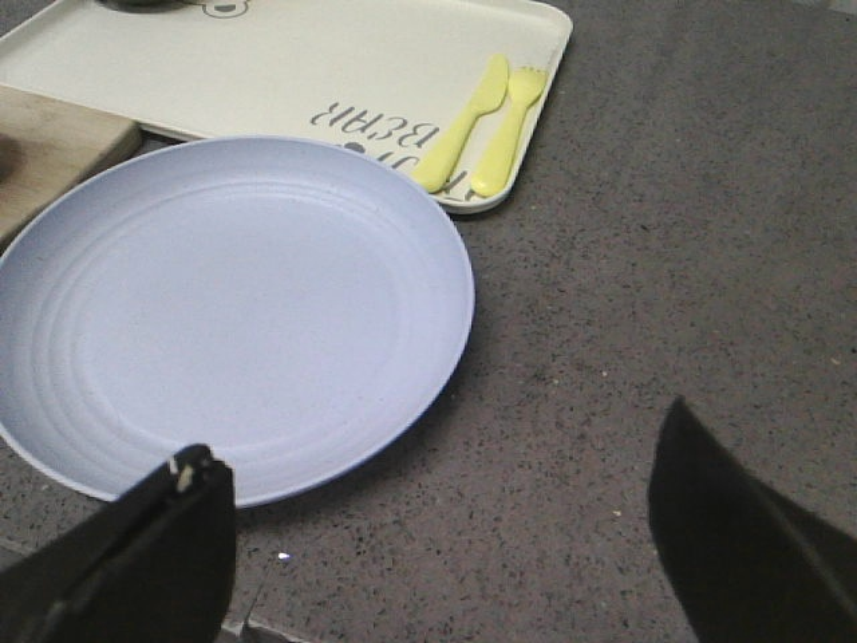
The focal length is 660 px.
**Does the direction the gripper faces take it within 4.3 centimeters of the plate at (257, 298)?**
no

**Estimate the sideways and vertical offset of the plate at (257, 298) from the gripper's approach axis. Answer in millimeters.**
left by 92 millimeters; down by 46 millimeters

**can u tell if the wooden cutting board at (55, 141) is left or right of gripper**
left

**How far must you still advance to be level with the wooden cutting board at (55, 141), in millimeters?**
306 millimeters

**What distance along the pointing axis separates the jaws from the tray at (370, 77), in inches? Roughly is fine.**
16 inches

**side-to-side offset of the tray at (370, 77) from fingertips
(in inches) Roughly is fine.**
left by 2 inches

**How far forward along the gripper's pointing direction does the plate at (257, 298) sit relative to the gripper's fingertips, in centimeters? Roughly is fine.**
23 centimeters

